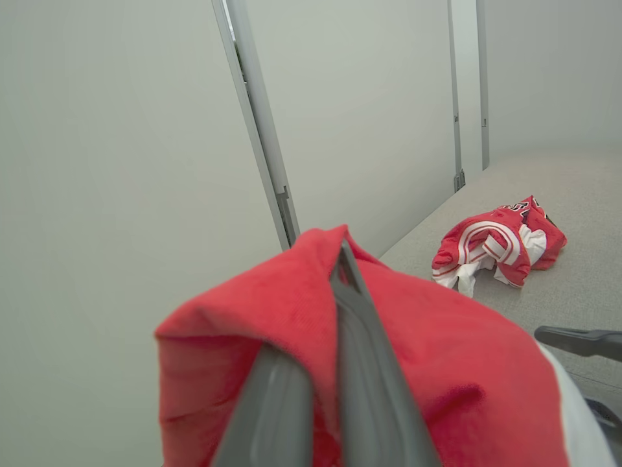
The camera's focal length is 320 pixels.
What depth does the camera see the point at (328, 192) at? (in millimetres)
912 millimetres or so.
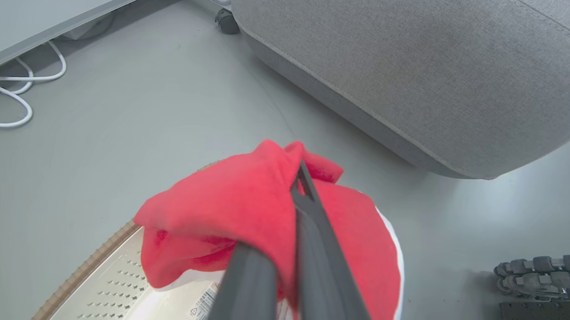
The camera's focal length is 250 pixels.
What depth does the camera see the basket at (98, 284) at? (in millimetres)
244 millimetres or so.
